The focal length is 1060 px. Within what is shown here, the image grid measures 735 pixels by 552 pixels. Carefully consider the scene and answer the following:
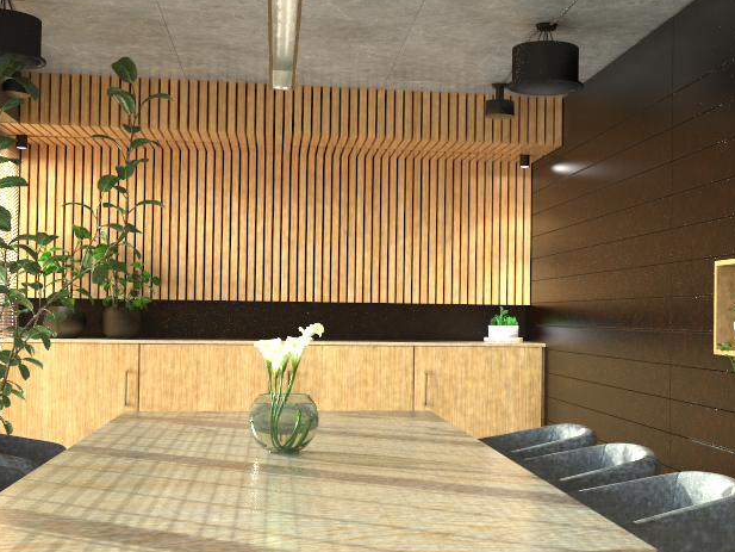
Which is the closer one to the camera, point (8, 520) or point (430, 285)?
point (8, 520)

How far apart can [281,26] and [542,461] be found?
2.41m

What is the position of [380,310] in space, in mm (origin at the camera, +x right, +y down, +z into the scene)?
(134, 345, 10564)

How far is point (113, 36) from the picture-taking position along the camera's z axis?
780 centimetres

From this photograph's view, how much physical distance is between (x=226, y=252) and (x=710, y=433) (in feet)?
18.1

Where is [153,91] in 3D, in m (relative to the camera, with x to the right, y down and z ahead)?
(-1.80, -1.56, 9.12)

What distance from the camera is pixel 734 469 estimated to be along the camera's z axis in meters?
5.70

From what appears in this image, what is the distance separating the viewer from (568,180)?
9.19 meters

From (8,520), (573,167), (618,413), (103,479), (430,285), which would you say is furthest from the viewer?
(430,285)

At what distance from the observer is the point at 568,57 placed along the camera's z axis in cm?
692

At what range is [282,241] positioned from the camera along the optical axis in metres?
10.3

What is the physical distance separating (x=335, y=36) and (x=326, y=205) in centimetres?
294

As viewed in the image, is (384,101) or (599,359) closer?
(599,359)

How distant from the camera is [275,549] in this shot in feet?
8.61

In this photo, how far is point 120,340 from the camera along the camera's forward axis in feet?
31.3

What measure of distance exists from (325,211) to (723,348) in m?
6.03

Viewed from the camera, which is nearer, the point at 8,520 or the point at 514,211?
the point at 8,520

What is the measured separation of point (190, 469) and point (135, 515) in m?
0.92

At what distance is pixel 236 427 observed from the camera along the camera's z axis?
215 inches

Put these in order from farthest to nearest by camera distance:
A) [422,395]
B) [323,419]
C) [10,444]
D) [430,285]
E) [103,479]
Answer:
[430,285], [422,395], [323,419], [10,444], [103,479]

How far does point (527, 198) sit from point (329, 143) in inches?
85.7

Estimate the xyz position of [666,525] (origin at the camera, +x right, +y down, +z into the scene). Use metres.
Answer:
(0.97, 0.81, 3.36)

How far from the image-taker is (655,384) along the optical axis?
22.8 ft
